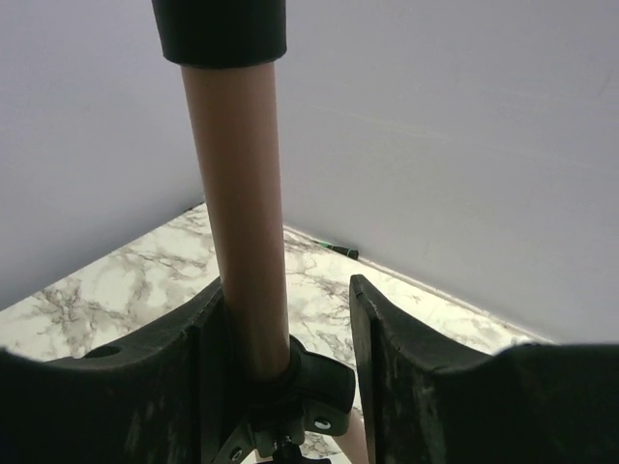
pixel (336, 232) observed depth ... 0.682 metres.
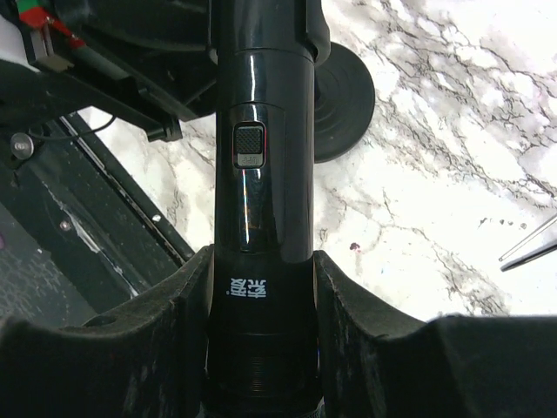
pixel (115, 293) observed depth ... 0.401 metres.
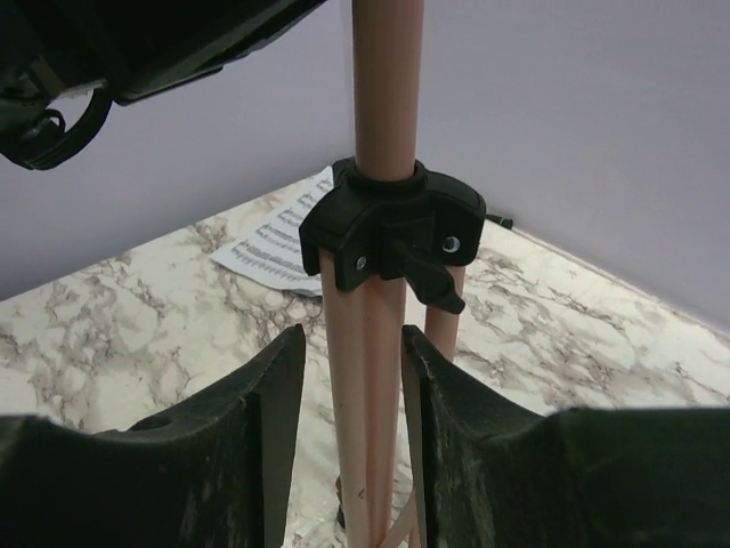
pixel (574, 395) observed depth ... 0.458 metres.
